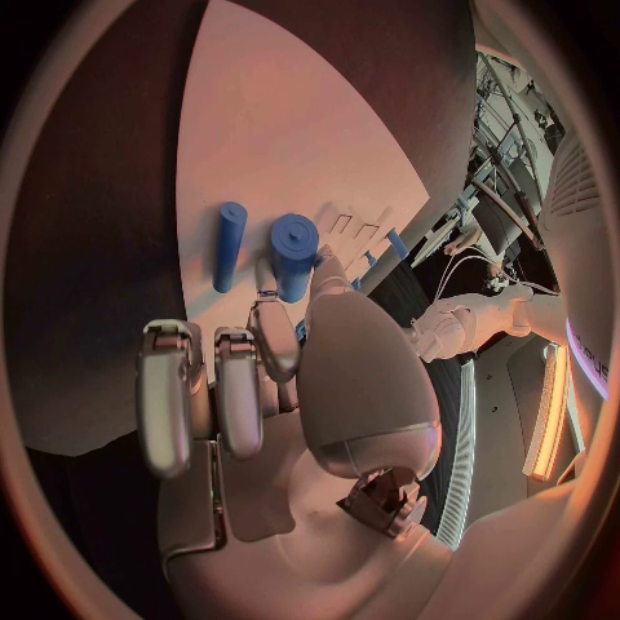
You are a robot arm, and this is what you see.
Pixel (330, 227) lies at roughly 14 centimeters from the camera.
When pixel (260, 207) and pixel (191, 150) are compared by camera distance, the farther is pixel (260, 207).
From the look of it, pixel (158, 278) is 8 centimeters from the camera.
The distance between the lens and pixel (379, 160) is 12 centimeters.
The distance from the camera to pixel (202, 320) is 14 centimeters.
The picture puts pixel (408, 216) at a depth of 27 centimeters.
